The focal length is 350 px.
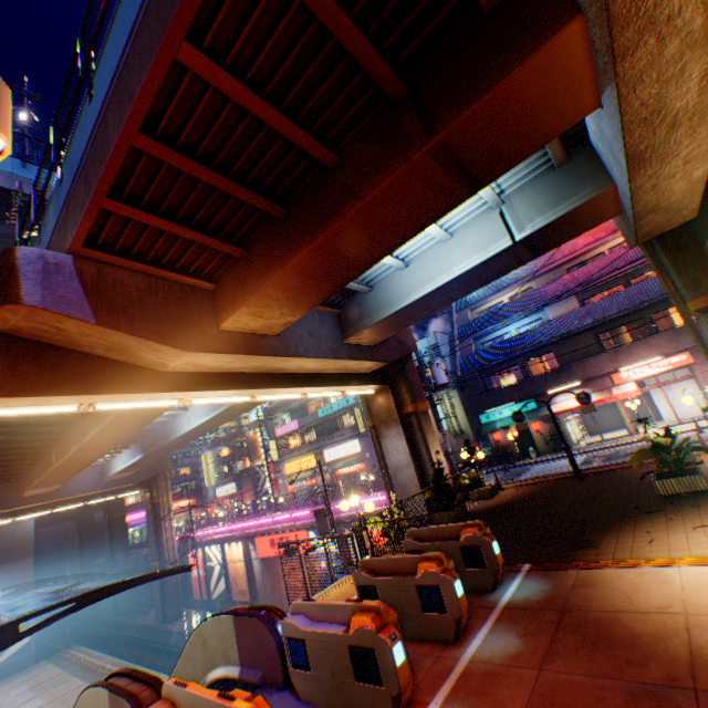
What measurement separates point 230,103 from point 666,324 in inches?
1061

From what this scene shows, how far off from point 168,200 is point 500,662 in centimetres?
1004

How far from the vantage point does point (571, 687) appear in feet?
13.1

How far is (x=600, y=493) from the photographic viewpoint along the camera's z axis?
36.8 ft

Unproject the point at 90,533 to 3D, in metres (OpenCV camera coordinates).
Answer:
(-39.11, 26.64, 52.47)

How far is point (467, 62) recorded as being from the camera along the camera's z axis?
5.70 m

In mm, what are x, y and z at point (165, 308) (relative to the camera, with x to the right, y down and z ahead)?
(-4933, -1201, 9258)

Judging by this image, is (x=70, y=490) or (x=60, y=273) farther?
(x=70, y=490)

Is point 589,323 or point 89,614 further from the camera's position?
point 89,614

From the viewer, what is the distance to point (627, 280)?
2466 cm

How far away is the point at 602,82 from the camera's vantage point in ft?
17.6

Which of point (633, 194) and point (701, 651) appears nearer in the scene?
point (701, 651)

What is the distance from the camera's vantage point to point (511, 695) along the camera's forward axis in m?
4.14

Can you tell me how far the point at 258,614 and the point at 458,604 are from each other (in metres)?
3.37

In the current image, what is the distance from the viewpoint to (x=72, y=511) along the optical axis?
139 feet

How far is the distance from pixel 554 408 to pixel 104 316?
86.8ft

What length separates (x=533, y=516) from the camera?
10906mm

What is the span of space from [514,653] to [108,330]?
9.66 meters

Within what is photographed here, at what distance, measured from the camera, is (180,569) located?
17.7 metres

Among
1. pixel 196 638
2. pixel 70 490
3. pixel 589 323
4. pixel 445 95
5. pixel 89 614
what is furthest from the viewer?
pixel 89 614

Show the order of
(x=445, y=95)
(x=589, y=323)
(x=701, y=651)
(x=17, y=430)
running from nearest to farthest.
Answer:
1. (x=701, y=651)
2. (x=445, y=95)
3. (x=17, y=430)
4. (x=589, y=323)

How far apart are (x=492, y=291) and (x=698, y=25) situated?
28.6 metres

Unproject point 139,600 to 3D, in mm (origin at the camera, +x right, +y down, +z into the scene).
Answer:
(-26361, 30311, 43594)
